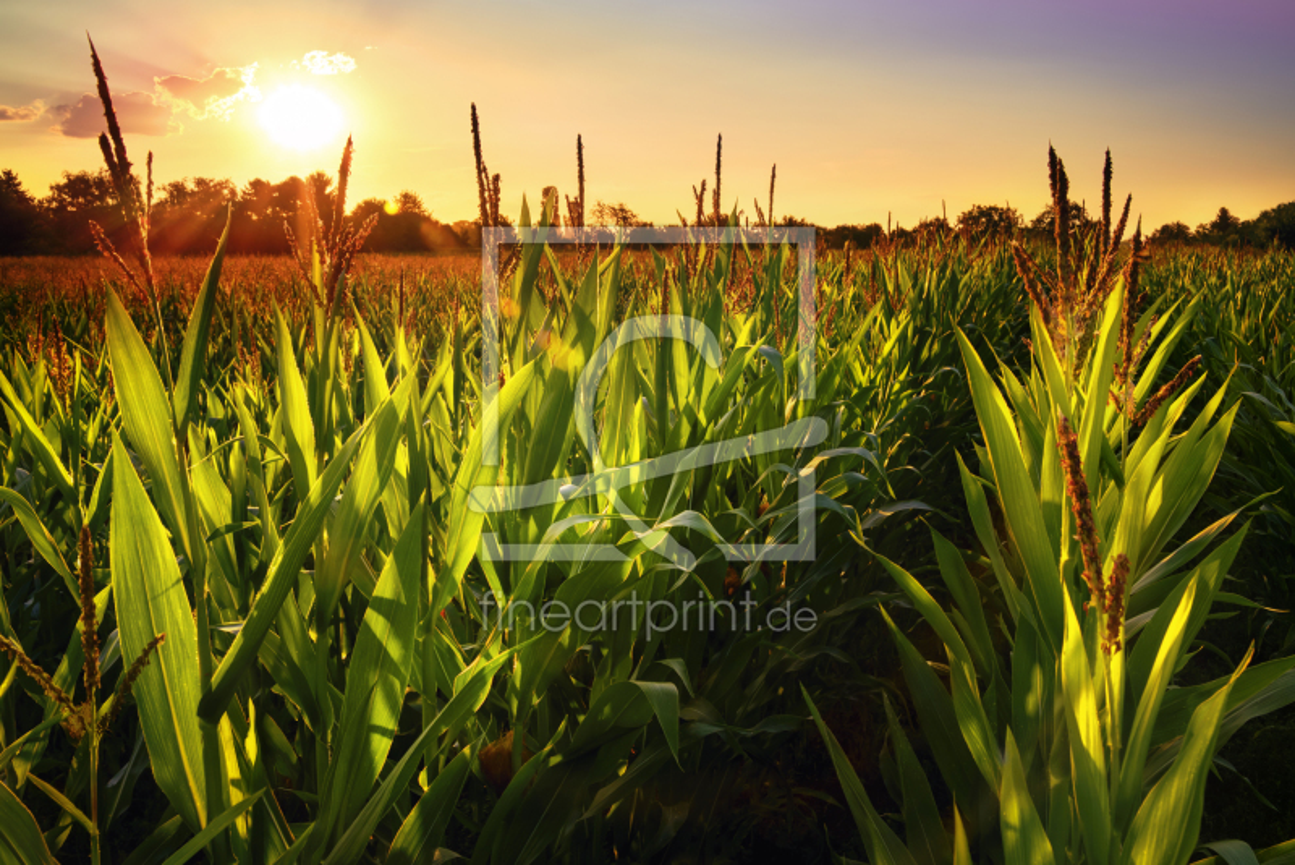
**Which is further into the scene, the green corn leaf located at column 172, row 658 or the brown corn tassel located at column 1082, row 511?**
the green corn leaf

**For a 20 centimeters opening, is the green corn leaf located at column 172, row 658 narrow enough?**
yes

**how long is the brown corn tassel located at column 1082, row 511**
17.1 centimeters

